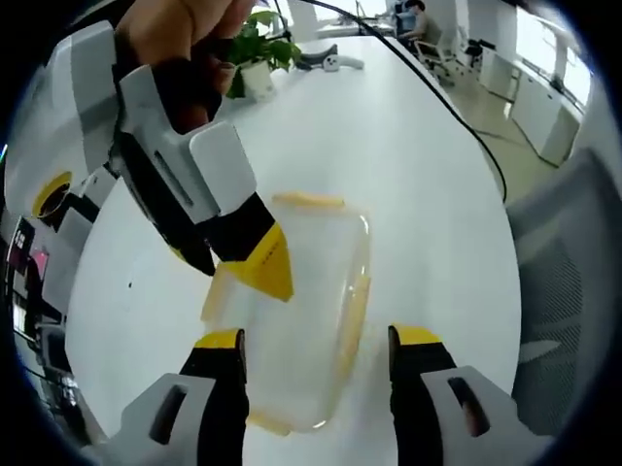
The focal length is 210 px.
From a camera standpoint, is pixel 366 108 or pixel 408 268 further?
pixel 366 108

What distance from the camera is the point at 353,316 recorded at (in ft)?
0.599

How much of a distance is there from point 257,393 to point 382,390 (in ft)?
0.402

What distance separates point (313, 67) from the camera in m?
0.553

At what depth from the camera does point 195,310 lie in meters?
0.212

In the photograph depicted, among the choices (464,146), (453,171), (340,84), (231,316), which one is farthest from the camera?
(340,84)

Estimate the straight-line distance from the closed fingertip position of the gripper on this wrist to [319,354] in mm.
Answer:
77

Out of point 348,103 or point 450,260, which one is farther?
point 348,103

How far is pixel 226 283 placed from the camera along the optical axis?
222 mm

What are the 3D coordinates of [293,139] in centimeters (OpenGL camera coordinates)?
(-3.9, 16.5, -33.3)

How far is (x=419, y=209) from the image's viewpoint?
223 millimetres

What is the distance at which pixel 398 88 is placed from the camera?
0.387 meters

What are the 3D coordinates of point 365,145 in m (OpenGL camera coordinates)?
(0.076, 0.137, -0.292)

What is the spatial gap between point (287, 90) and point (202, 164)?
57.0 centimetres

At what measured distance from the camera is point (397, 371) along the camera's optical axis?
0.206 feet

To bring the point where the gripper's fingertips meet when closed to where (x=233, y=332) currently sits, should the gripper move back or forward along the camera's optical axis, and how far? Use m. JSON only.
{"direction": "back", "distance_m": 0.028}

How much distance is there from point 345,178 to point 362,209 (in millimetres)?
56

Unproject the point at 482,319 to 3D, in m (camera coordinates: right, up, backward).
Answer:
(0.171, -0.089, -0.147)

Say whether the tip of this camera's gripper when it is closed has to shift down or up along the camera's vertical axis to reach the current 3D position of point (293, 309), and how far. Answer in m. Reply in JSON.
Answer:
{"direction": "down", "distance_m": 0.025}

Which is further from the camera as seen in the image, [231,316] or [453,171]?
[453,171]

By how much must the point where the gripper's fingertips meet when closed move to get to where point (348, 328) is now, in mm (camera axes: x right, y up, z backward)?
(32, -38, -53)

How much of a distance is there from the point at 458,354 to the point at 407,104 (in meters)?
0.446

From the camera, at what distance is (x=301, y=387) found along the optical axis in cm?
15.5

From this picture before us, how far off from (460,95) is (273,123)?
2.778 meters

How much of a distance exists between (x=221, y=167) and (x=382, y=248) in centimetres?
18.5

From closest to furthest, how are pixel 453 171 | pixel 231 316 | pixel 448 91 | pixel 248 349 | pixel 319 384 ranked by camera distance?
pixel 319 384 < pixel 248 349 < pixel 231 316 < pixel 453 171 < pixel 448 91

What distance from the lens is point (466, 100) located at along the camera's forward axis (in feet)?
5.304
